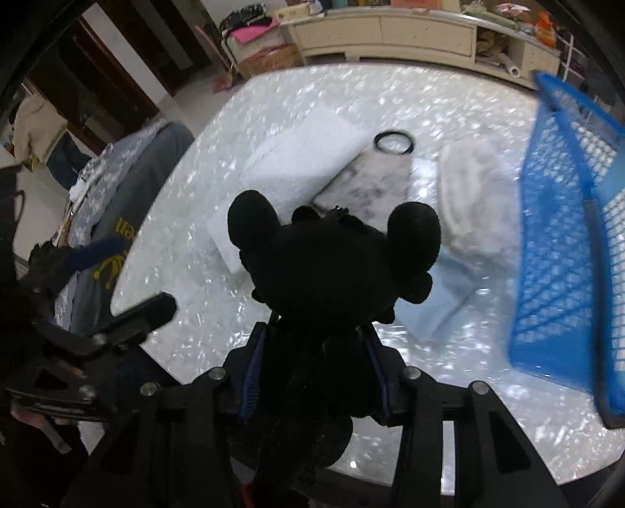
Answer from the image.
what depth is the point at (457,153) at
(Unit: centimeters) Leave out the unit.
18.6
how far away is the black plush toy at (332,273) from the camera in this shot
(Unit: centimeters) Leave out the unit.
8.4
Determine whether the point at (415,249) is located at a distance greater than 17 cm from the camera. (yes/no)
No
What's the length of the vector from the point at (457,153) to the black plush toy at (332,273) in centimeters? Leave out the unit.
20.1
The point at (335,418): more than 18 cm from the lens or not? (yes/no)
No
Do you think the point at (186,341) or the point at (342,246) is closer to the camera?
point at (342,246)
What's the z-distance of the point at (125,145) from the camera in centimeters? Leave out the unit.
57.7
Now find how far the point at (186,341) is from the point at (125,145). (Unit: centimeters) Leave out the unit.
84.0
